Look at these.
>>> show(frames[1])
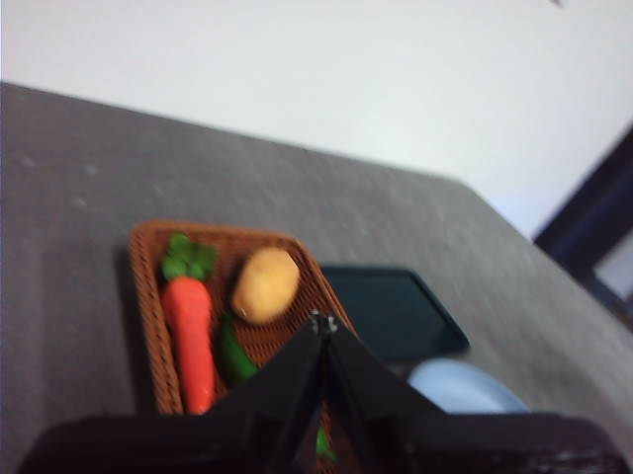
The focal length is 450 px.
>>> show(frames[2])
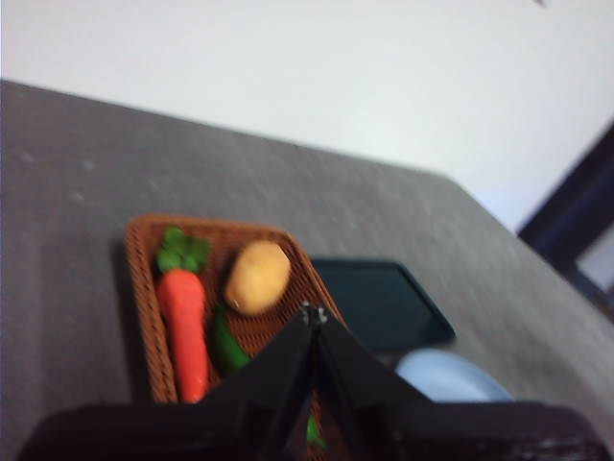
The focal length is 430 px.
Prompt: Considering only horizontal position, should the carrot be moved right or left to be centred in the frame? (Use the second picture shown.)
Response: Right.

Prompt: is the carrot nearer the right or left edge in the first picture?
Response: Left.

